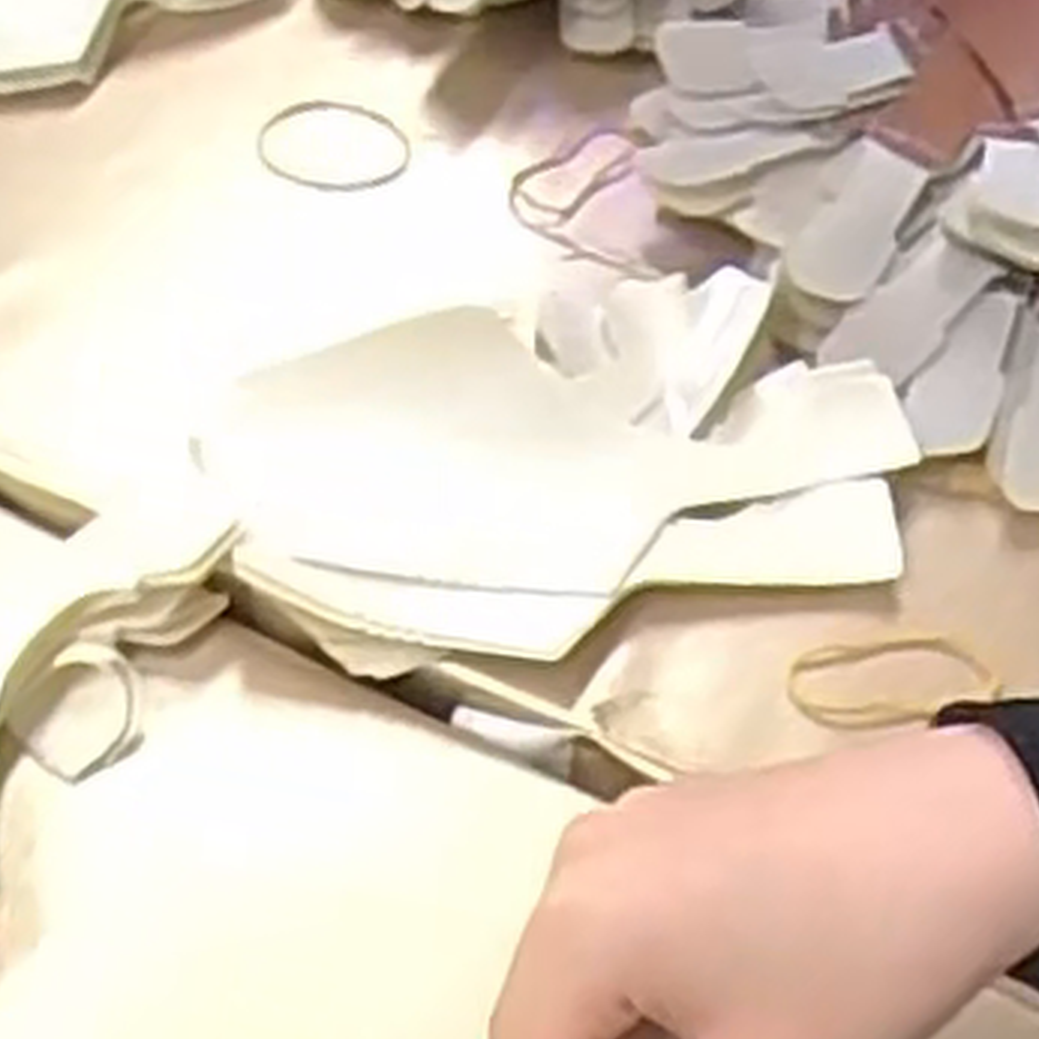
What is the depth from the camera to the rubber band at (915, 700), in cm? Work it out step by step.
Opposite edges: (787, 695), (993, 674)
Physical size across the view ≈ 5.4 cm
Size in pixels = √((993 - 787)² + (695 - 674)²) = 207 px
Focal length ≈ 1850 px
Depth = focal length · physical size / size in pixels = 1850 · 5.4 / 207 = 48.3 cm
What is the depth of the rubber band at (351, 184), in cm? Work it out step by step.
Opposite edges: (256, 140), (414, 153)
Physical size across the view ≈ 5.2 cm
Size in pixels = √((414 - 256)² + (153 - 140)²) = 159 px
Depth = focal length · physical size / size in pixels = 1850 · 5.2 / 159 = 60.5 cm
